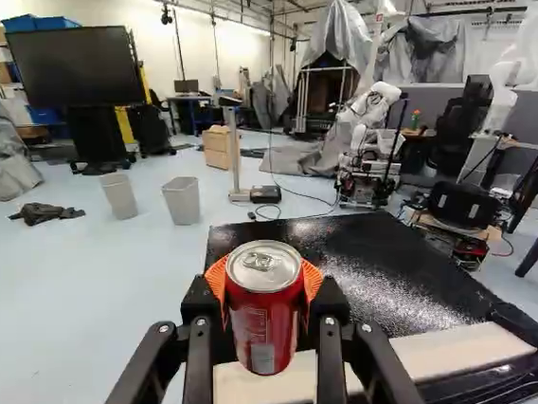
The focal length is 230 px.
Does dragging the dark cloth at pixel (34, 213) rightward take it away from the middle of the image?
no
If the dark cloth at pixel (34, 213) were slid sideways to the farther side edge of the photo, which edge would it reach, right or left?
right
